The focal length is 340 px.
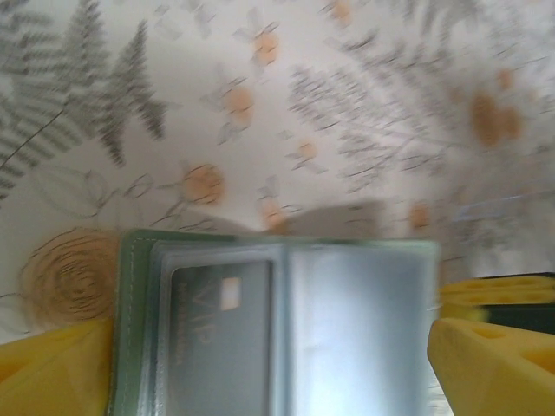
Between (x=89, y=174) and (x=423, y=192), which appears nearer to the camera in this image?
(x=89, y=174)

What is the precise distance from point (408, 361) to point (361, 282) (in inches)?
1.83

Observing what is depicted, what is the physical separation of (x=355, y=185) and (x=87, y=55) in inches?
5.47

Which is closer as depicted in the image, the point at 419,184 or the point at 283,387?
the point at 283,387

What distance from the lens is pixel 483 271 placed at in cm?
24.4

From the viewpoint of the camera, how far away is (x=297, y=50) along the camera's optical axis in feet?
0.58

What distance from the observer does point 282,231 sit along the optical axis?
0.534 feet

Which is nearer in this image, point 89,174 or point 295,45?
point 89,174

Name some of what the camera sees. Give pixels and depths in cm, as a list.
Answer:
- dark credit card [217, 347]: 12.7 cm
- open card holder [347, 329]: 16.0 cm

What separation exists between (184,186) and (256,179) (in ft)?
0.11

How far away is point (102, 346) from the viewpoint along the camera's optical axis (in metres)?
0.09

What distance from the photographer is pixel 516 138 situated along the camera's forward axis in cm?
28.8

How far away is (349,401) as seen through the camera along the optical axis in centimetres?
15.9

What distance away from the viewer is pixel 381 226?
0.20 metres

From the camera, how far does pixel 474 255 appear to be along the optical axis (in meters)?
0.24

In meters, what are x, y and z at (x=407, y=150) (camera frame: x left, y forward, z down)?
(-0.081, 0.214, -0.037)

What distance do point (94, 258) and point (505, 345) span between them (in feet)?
0.42

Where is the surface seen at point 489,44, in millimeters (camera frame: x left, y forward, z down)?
(-176, 281, -138)
